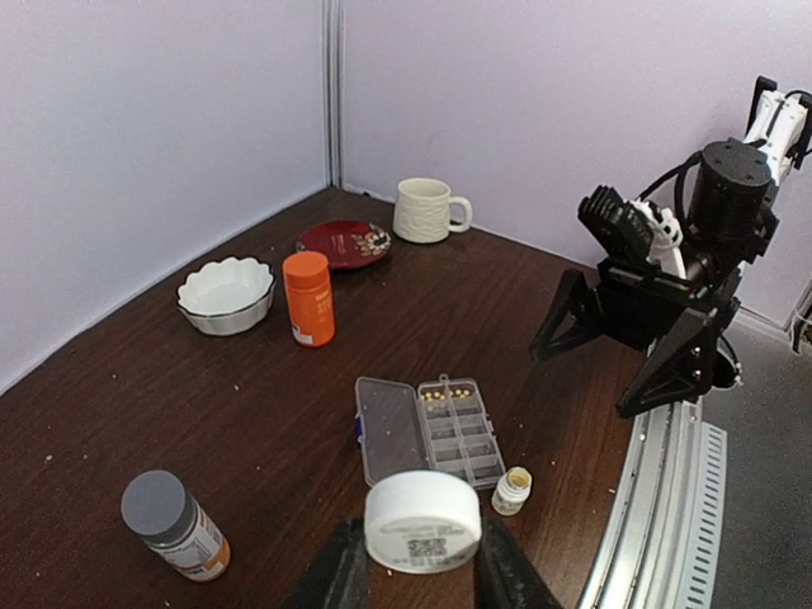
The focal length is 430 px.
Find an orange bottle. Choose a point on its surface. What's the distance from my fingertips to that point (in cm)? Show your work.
Where the fingertips would meet: pixel (421, 538), depth ≈ 9.3 cm
Orange bottle: pixel (306, 269), depth ≈ 45.5 cm
Ahead = object depth - fingertip depth = 45.5 - 9.3 = 36.2 cm
Right of the fingertips ≈ -12.2 cm
Down from the fingertips ≈ -10.5 cm
Total distance = sqrt(ahead^2 + right^2 + down^2) = sqrt(36.2^2 + (-12.2)^2 + (-10.5)^2) = 39.6 cm
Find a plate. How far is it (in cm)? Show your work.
Position in the image: (353, 244)
Opposite edges: (296, 244), (391, 244)
Size in the image = 391 - 296 = 95 px
True size ≈ 15.6 cm
Depth = focal length * true size / size in the image = 430 * 15.6 / 95 = 70.6 cm
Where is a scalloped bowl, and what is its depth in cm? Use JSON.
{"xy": [223, 298], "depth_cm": 55.9}
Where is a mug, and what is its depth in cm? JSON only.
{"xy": [424, 203], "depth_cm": 67.8}
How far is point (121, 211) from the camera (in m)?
0.53
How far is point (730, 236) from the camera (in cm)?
25.7
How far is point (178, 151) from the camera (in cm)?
58.6
